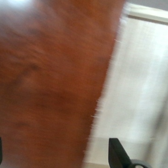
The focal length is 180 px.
**Question:** am I lined up on the box at column 18, row 72 to within 0.05 m
**Answer:** no

**Question:** What is the remaining forward travel for the fingers to reach the tray at column 140, row 86?
**Answer:** 0.175 m

**Question:** fingertips to the box at column 18, row 72, forward component along the tool axis only?
**Answer:** 0.086 m

**Question:** Need to align with the tray at column 140, row 86: what's my horizontal and vertical correction?
**Answer:** right by 0.146 m; up by 0.033 m

